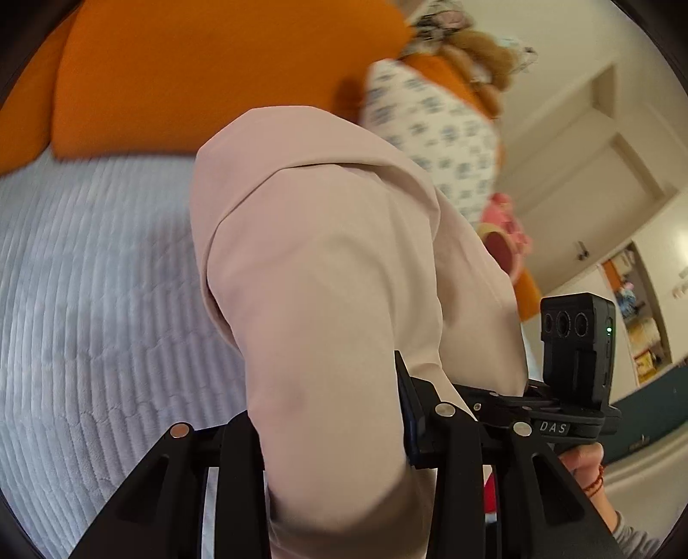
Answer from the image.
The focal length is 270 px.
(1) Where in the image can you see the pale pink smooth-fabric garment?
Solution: column 326, row 267
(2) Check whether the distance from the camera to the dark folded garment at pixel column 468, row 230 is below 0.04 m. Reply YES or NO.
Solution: not found
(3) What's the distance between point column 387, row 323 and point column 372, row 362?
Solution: 0.019 m
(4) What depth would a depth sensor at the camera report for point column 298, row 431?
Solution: 0.073 m
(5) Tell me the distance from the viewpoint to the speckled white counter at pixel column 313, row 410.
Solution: not in frame
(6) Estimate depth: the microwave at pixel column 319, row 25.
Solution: not in the image
